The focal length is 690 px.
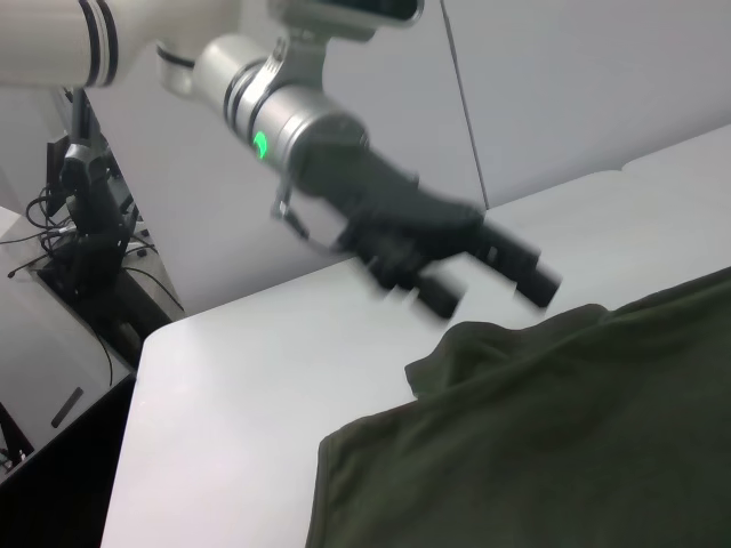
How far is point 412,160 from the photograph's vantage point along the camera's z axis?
836mm

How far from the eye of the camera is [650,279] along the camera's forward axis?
1.933 feet

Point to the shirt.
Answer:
(548, 434)

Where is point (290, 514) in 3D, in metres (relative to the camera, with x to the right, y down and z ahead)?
(-0.054, 0.157, 0.458)

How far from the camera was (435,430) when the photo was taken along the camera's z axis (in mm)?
467

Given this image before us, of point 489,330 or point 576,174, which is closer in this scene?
point 489,330

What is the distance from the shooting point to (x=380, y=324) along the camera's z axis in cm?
66.1

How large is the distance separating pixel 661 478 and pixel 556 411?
8.0 centimetres

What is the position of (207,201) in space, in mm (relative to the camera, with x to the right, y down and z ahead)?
(-192, -87, 809)

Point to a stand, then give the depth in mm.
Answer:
(91, 216), 1515 mm

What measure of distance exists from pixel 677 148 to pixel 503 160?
20.7 cm

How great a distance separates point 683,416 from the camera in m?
0.42

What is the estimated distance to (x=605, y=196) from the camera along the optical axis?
2.545 feet

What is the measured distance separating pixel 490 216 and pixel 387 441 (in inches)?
16.40

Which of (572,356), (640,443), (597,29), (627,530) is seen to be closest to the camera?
(627,530)

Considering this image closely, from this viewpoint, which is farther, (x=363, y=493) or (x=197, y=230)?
(x=197, y=230)

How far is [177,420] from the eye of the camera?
0.61 metres

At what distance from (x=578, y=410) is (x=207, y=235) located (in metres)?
0.52

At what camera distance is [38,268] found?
1838 millimetres
